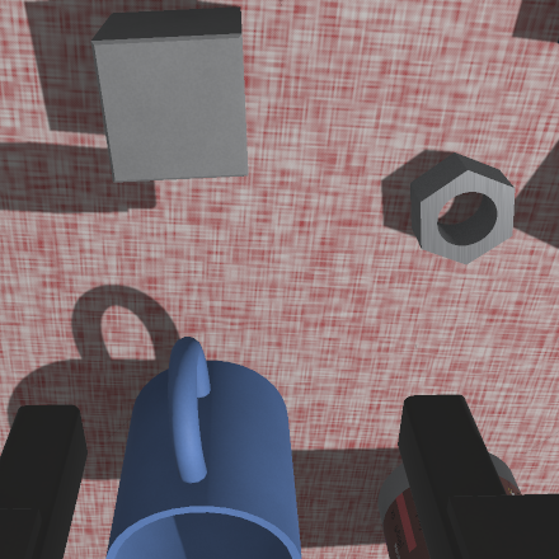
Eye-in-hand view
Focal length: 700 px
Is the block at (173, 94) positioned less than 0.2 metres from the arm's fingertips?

yep

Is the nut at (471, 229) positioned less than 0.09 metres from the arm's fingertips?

nope

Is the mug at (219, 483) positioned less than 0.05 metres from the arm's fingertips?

nope

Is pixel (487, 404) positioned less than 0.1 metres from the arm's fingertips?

nope

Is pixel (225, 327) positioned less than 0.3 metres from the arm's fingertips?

yep

